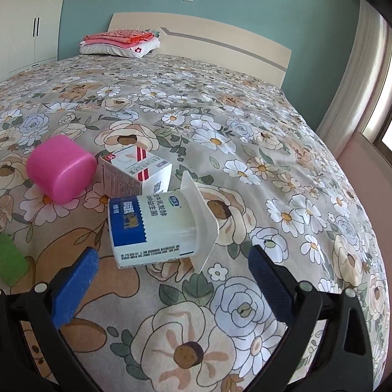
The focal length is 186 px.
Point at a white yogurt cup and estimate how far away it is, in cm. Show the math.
Location: (157, 232)
Edge pixels: (112, 251), (212, 214)
Span in the image = √((212 − 112)² + (251 − 214)²) = 107 px
True span ≈ 6.4 cm
Distance = focal length × true span / span in the image = 186 × 6.4 / 107 = 11.1 cm
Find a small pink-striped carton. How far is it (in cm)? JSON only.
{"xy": [133, 172], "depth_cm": 15.3}
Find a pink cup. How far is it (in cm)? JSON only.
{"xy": [61, 172], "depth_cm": 14.5}
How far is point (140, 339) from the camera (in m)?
0.097
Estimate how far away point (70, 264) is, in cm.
12.7
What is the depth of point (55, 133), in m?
0.244
